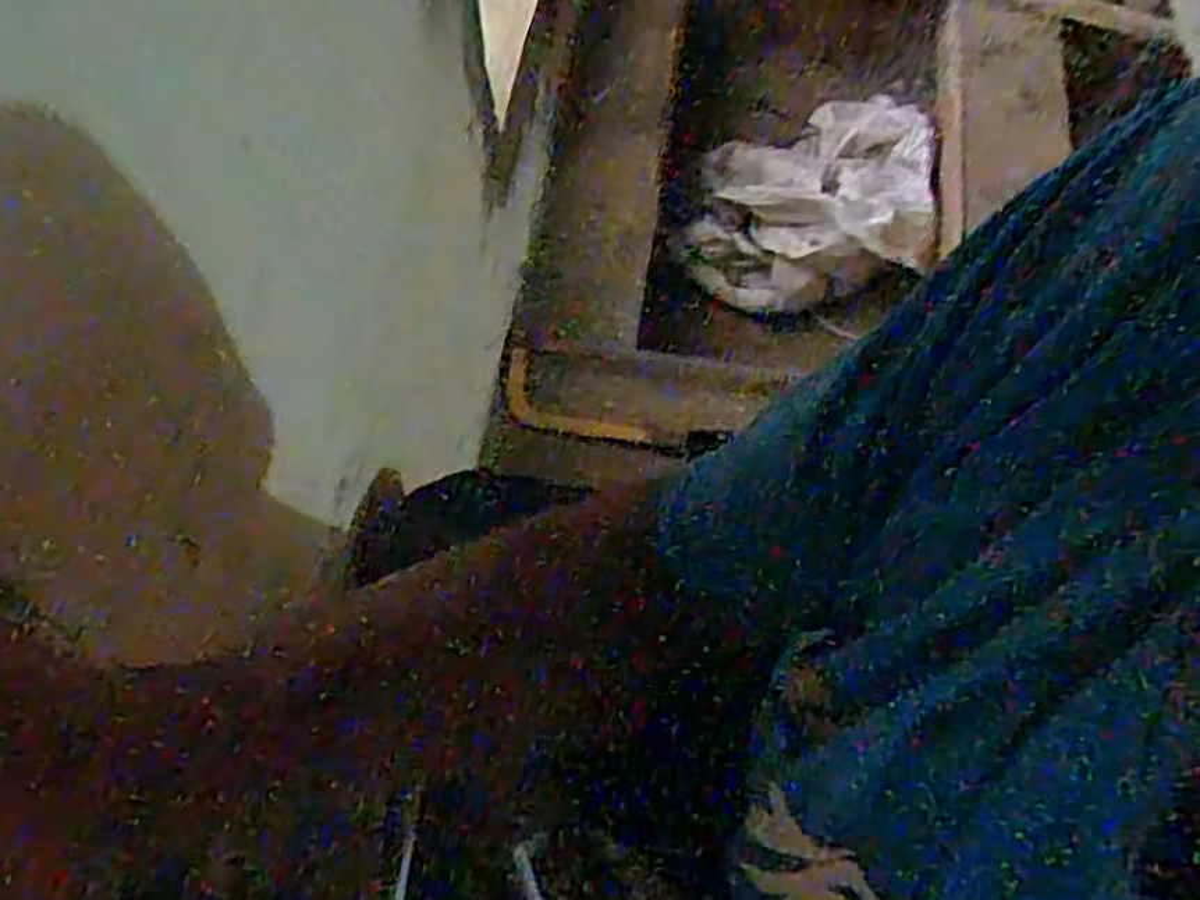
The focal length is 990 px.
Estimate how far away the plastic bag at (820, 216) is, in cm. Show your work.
Edges: (672, 252), (933, 163)
True size ≈ 35.9 cm
Size in pixels = √((933 - 672)² + (252 - 163)²) = 276 px
Depth = focal length × true size / size in pixels = 990 × 35.9 / 276 = 128.8 cm
